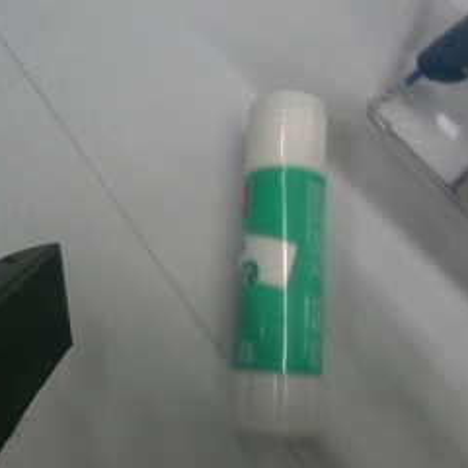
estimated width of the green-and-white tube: 22 mm
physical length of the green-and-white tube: 96 mm
